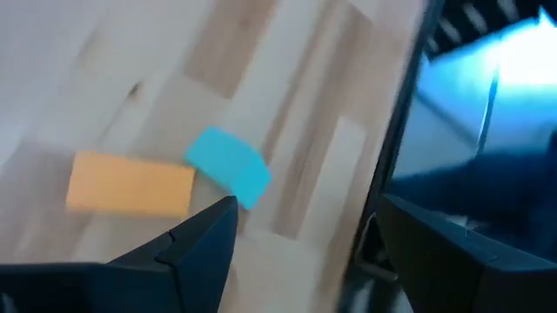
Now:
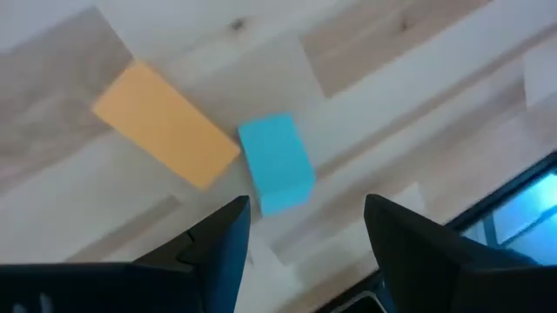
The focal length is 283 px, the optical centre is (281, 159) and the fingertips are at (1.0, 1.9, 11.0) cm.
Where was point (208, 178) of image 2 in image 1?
[183, 204]
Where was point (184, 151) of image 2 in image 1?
[155, 195]
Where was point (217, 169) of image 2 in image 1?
[187, 194]
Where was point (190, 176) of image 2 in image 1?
[167, 209]
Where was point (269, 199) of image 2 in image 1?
[238, 188]
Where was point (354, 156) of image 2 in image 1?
[282, 127]
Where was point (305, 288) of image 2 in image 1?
[323, 250]
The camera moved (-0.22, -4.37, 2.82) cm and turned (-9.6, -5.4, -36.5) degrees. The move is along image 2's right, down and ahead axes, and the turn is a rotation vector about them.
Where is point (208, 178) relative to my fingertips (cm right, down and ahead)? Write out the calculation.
In image 1: (183, 204)
Lens distortion: small
Corrected for the turn = (183, 204) rotated by (9.6, 5.4, 36.5) degrees = (217, 101)
Shift in y = 101 - 178 = -77 px
Pixels from centre = 101 - 159 = -58 px
Depth = (focal length * move down - pixels from centre * move ahead) / shift = (283 * (-4.37) - (-58) * 2.82) / (-77) = (-1236.71 - (-163.56)) / (-77) = -1073.15 / (-77) = 13.9 cm
Right of the camera = (x - centre x) * depth / focal length = (208 - 281) * 13.9 / 283 = -3.6 cm
Down from the camera = (y - centre y) * depth / focal length = (178 - 159) * 13.9 / 283 = 0.9 cm
From the fingertips = (right, down, depth) - fingertips = (-3.6, 0.9, 13.9) - (1.0, 1.9, 11.0) = (-4.6, -1.0, 2.9) cm
Would the fingertips close on that exact spot? no
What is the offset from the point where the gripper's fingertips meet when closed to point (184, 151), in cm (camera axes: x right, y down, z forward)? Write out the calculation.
In image 1: (155, 195)
Lens distortion: small
Corrected for the turn = (155, 195) rotated by (9.6, 5.4, 36.5) degrees = (200, 78)
Shift in y = 78 - 151 = -73 px
Pixels from centre = 78 - 159 = -81 px
Depth = (focal length * move down - pixels from centre * move ahead) / shift = (283 * (-4.37) - (-81) * 2.82) / (-73) = (-1236.71 - (-228.42)) / (-73) = -1008.29 / (-73) = 13.8 cm
Right of the camera = (x - centre x) * depth / focal length = (184 - 281) * 13.8 / 283 = -4.7 cm
Down from the camera = (y - centre y) * depth / focal length = (151 - 159) * 13.8 / 283 = -0.4 cm
From the fingertips = (right, down, depth) - fingertips = (-4.7, -0.4, 13.8) - (1.0, 1.9, 11.0) = (-5.7, -2.3, 2.8) cm
Would the fingertips close on that exact spot? no
